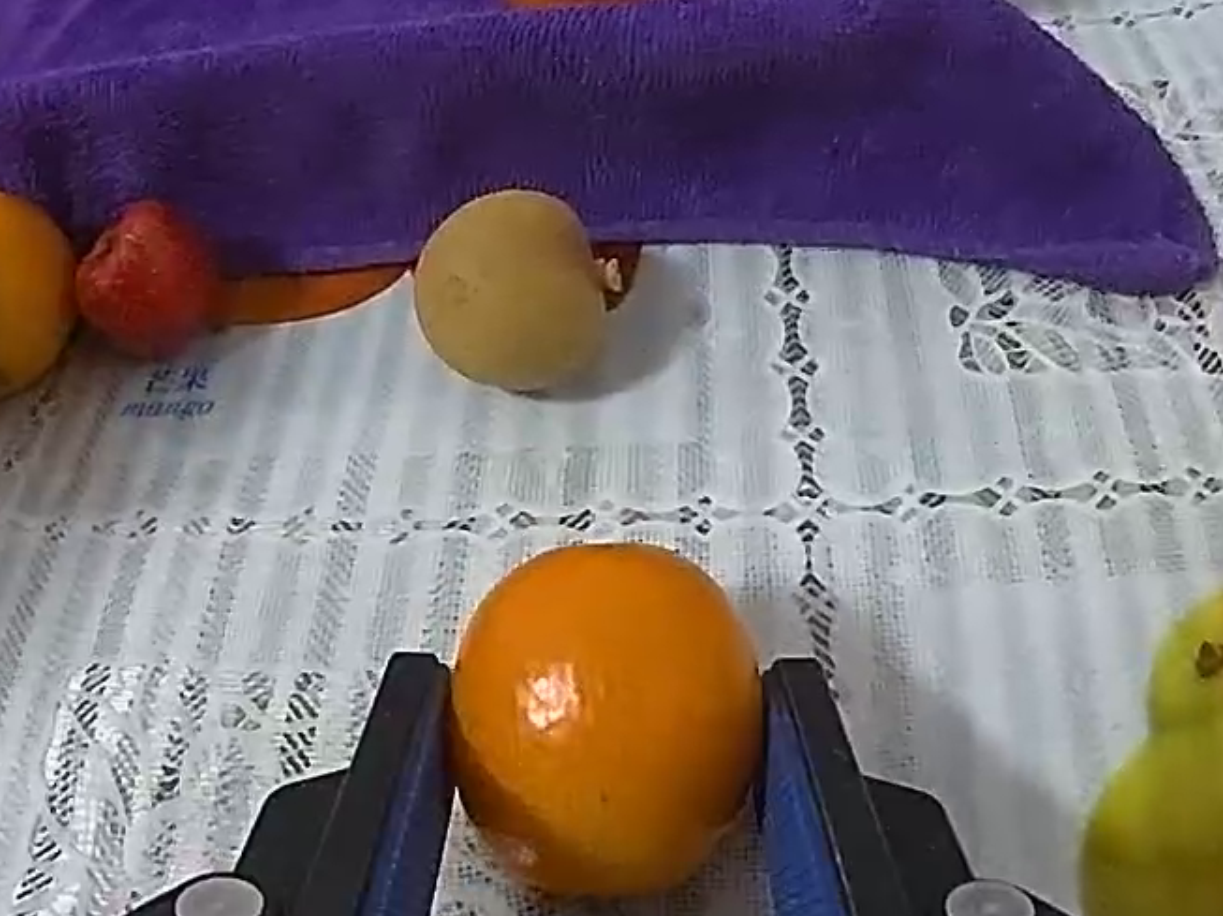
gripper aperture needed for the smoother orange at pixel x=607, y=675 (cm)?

3.0 centimetres

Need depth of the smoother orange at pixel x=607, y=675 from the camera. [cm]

10.4 centimetres

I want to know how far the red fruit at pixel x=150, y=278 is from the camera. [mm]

169 millimetres

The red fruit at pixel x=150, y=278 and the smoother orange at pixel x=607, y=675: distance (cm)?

10.5 centimetres

